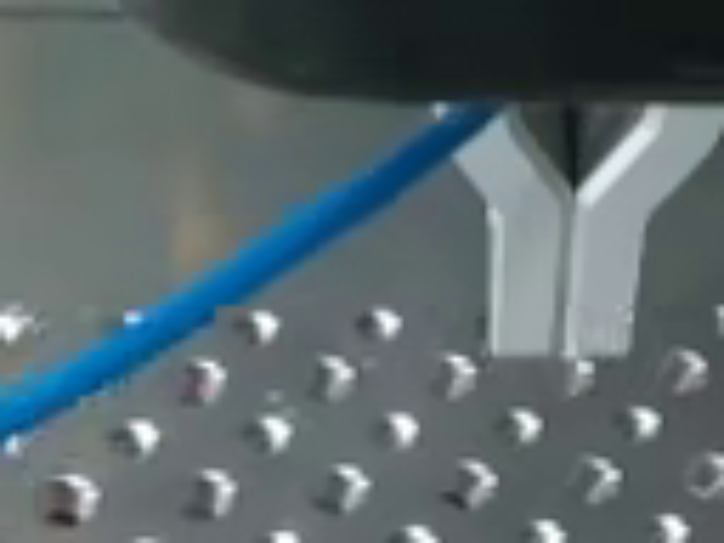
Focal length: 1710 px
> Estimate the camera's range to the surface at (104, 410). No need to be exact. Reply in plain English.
The camera is separated from the surface at (104, 410) by 26 centimeters.
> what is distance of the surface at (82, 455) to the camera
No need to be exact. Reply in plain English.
The camera sees the surface at (82, 455) at a depth of 26 centimeters.
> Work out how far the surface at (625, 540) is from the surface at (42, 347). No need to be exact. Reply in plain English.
As the crow flies, the surface at (625, 540) to the surface at (42, 347) is 9 centimeters.
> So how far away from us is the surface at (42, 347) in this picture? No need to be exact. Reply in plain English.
The distance between the lens and the surface at (42, 347) is 27 centimeters.
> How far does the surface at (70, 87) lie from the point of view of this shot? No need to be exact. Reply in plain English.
The depth of the surface at (70, 87) is 30 centimeters.
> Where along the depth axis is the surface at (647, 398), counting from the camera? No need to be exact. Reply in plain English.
The depth of the surface at (647, 398) is 28 centimeters.
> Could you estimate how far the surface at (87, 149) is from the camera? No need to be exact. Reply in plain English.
The camera depth at the surface at (87, 149) is 29 centimeters.
